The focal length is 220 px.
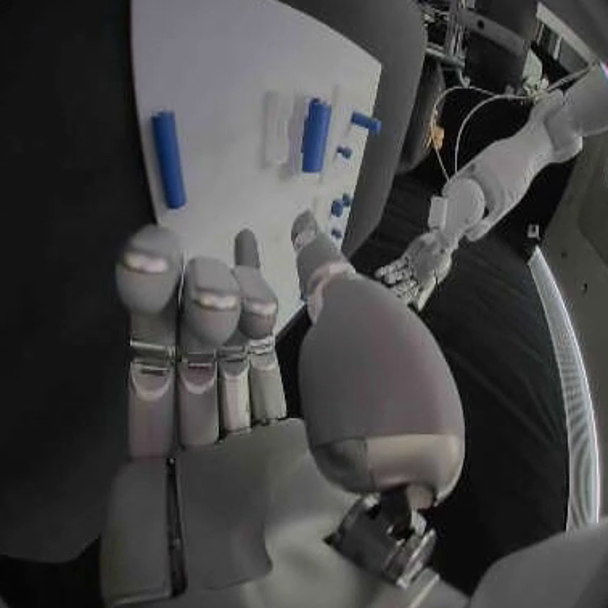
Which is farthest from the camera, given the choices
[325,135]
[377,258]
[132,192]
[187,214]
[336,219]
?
[377,258]

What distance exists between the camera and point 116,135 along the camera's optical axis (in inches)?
3.13

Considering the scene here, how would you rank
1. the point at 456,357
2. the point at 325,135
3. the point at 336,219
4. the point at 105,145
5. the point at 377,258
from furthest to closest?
the point at 377,258
the point at 456,357
the point at 336,219
the point at 325,135
the point at 105,145

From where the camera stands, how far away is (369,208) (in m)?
0.614

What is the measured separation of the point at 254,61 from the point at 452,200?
0.365 m

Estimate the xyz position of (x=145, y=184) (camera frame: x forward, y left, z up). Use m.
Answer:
(0.110, 0.104, 0.064)

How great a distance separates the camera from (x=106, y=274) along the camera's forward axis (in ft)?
0.362

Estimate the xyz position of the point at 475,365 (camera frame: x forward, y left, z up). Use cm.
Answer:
(98.1, -95.6, -27.7)

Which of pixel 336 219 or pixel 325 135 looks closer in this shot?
pixel 325 135

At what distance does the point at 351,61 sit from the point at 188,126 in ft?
0.765

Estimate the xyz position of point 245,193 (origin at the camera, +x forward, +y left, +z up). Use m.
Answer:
(0.188, 0.054, 0.083)

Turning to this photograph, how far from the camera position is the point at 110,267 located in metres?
0.111

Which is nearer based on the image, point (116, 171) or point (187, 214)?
point (116, 171)

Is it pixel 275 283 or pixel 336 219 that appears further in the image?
pixel 336 219

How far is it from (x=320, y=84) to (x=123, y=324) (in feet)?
0.902

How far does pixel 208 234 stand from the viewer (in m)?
0.174

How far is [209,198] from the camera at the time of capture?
6.24 inches

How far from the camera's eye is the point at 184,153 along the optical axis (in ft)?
0.397

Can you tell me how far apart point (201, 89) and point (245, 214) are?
4.13 inches

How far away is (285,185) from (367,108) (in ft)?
0.720

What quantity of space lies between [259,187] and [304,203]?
9.6 centimetres

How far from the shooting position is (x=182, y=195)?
123mm

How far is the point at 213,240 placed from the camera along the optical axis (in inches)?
7.15
